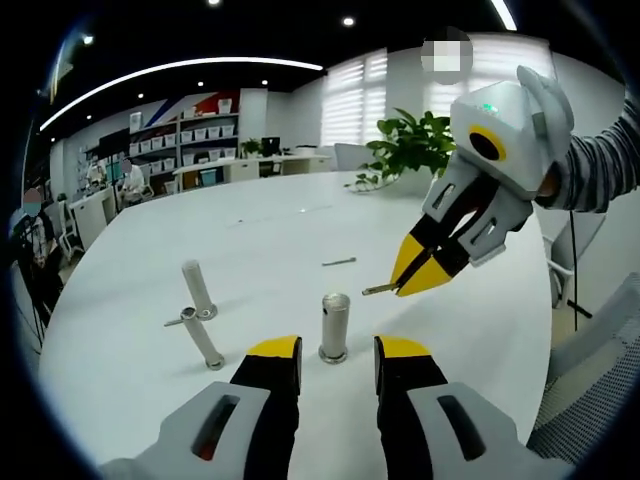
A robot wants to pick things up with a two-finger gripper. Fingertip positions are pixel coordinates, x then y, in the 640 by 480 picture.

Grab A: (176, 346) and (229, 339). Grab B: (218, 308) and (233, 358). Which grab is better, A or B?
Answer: A

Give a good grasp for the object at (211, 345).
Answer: [[183, 348], [219, 330]]

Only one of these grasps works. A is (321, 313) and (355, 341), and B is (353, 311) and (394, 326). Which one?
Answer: A

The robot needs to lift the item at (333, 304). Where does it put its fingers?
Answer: [[300, 332], [368, 327]]

